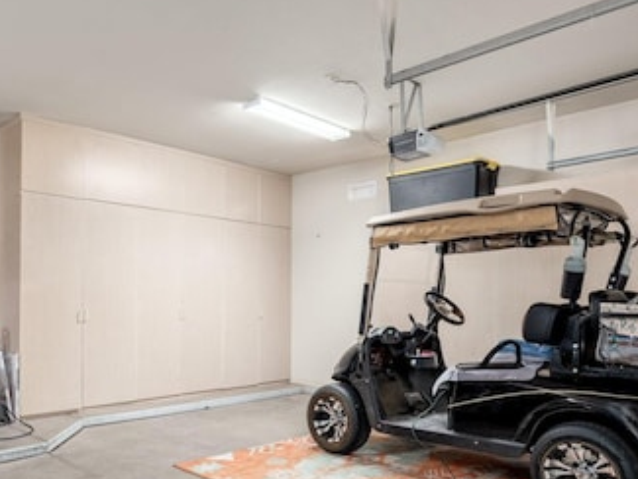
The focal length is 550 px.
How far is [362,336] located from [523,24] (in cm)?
240

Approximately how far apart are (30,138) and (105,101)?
95 cm

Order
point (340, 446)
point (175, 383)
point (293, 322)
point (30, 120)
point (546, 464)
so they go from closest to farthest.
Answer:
point (546, 464)
point (340, 446)
point (30, 120)
point (175, 383)
point (293, 322)

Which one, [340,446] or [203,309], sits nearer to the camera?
[340,446]

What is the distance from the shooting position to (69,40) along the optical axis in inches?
150

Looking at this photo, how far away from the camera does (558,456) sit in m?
3.34

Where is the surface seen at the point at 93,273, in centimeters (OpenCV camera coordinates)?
(-244, 37, 559)

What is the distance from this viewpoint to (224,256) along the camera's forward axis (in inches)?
280

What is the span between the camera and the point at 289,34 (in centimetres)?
390

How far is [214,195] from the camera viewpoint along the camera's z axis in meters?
7.05

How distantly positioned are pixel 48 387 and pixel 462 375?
12.8ft

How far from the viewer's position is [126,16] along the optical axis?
3.55 meters

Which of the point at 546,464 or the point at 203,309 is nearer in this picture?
the point at 546,464

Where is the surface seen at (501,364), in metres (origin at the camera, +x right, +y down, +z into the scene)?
(1.16, 0.84, 3.77)

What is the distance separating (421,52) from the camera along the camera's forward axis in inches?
168

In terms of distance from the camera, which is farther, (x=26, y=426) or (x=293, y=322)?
(x=293, y=322)

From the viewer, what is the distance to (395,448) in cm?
464

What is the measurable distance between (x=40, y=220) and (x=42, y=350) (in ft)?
4.25

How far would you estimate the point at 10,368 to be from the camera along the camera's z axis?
4.94 meters

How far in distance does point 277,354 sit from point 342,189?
2.46 meters

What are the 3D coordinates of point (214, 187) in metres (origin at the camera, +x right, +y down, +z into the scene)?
(-1.38, -0.65, 7.06)

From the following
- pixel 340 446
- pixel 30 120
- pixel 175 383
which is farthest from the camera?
pixel 175 383

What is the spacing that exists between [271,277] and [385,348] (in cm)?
344
